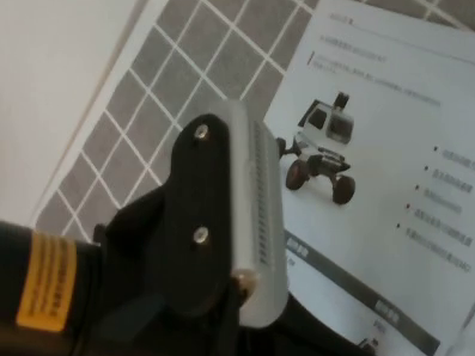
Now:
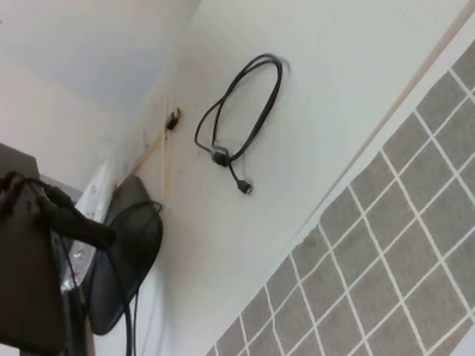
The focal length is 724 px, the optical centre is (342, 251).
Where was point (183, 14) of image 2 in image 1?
out of view
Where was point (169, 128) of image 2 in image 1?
out of view
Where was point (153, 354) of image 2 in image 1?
out of view
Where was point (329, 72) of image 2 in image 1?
[25, 76]
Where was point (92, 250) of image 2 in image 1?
out of view
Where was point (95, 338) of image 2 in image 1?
out of view
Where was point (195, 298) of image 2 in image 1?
out of view
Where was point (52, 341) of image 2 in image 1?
out of view
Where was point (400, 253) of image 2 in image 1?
hidden
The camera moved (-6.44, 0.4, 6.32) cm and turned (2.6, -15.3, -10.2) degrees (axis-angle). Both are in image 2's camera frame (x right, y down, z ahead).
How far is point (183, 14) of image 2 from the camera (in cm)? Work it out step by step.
Match in image 1: out of view, so can't triangulate
Depth ~ 124.8 cm
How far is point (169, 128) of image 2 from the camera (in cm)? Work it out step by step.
Match in image 1: out of view, so can't triangulate
Depth ~ 100.5 cm
